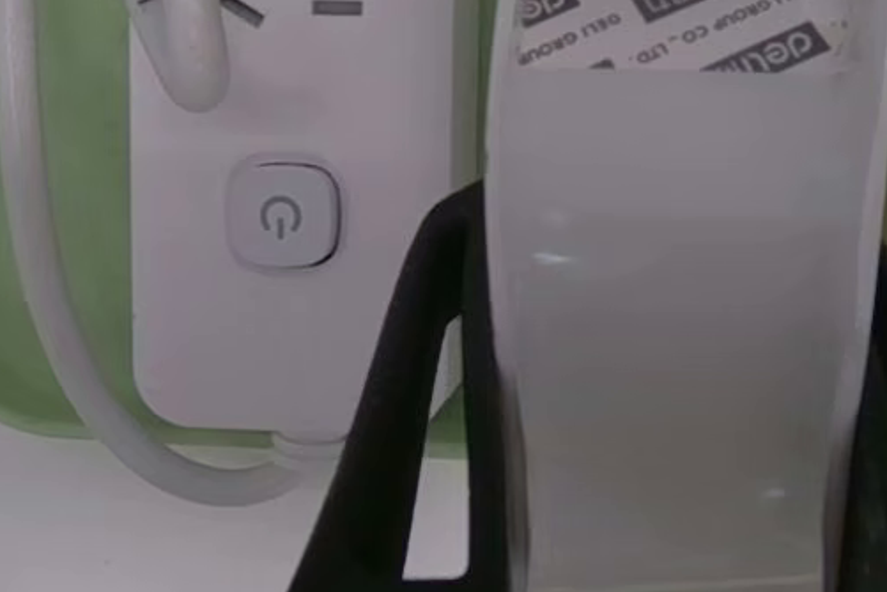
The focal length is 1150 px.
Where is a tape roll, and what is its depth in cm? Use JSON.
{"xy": [694, 34], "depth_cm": 13.0}
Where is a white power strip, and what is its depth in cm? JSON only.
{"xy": [301, 172], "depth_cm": 16.2}
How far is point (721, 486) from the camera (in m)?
0.133
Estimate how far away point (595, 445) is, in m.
0.133
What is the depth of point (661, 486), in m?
0.134
